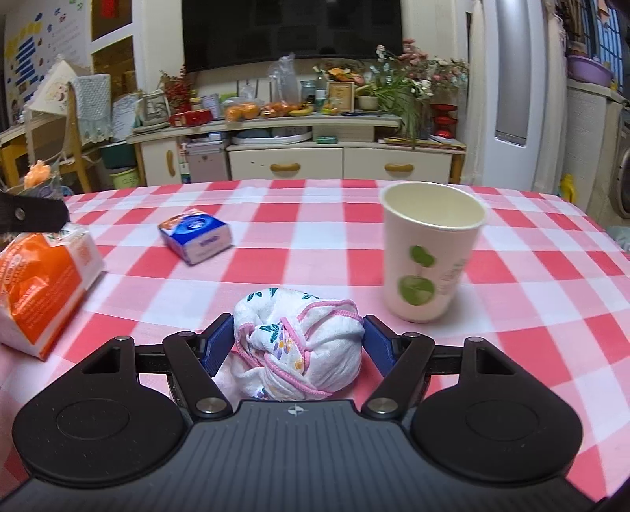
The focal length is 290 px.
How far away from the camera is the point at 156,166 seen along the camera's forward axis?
51.72 inches

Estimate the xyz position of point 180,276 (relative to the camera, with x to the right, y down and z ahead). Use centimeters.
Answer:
(-10.3, 2.2, 23.2)

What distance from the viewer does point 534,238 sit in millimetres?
256

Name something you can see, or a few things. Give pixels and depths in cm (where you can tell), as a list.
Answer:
- paper cup (431, 252): 14.3 cm
- orange-and-white soft package (39, 284)
- small blue tissue pack (195, 234): 24.2 cm
- worktop (315, 236): 28.0 cm
- bundled white cloth (299, 347): 10.8 cm

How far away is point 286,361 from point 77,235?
0.722 ft

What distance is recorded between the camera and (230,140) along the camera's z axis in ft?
4.118

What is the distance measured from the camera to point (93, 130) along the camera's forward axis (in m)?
1.177

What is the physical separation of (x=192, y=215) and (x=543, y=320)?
32.4 cm

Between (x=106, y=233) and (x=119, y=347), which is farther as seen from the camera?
(x=106, y=233)

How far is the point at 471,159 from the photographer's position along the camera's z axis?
1.111 metres

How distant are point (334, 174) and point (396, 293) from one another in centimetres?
113.2

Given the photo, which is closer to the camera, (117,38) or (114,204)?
(114,204)

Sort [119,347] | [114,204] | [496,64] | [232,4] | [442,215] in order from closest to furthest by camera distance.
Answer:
1. [119,347]
2. [442,215]
3. [114,204]
4. [496,64]
5. [232,4]

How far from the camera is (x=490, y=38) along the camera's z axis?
0.772 metres

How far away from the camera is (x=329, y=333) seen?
0.361ft

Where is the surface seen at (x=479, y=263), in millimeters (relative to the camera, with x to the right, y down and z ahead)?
(158, 11, 228)

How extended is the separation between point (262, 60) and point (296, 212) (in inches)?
49.98

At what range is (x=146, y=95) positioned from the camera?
122.7cm
